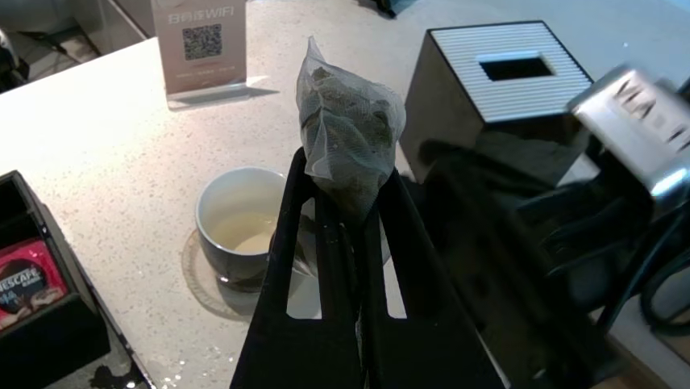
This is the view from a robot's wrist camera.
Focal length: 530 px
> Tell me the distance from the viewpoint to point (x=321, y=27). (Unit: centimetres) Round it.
74cm
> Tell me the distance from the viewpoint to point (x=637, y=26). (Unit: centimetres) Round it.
87cm
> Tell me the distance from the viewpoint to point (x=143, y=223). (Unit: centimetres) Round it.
52cm
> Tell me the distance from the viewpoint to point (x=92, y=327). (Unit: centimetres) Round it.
44cm
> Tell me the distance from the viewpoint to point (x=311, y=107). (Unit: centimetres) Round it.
12cm
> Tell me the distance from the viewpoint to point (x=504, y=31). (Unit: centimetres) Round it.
53cm
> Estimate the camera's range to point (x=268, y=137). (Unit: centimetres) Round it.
61cm
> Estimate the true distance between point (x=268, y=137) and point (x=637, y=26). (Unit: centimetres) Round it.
64cm
